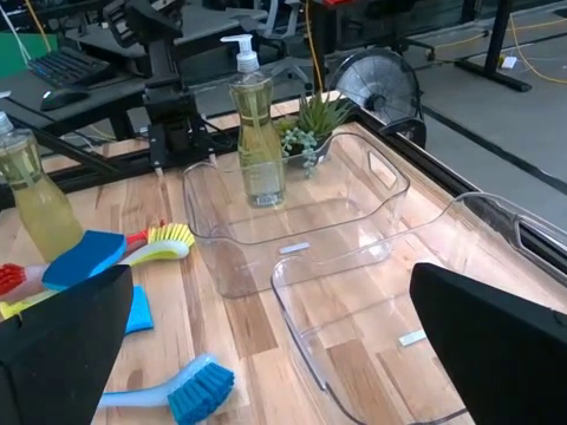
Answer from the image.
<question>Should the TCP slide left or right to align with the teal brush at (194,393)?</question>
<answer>left</answer>
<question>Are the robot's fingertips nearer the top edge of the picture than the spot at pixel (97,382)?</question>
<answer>yes</answer>
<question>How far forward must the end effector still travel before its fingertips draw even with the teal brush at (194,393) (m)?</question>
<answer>approximately 0.169 m</answer>
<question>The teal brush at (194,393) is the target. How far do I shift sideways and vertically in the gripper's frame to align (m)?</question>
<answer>left: 0.055 m and down: 0.217 m</answer>
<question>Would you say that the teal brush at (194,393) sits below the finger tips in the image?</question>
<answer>yes</answer>
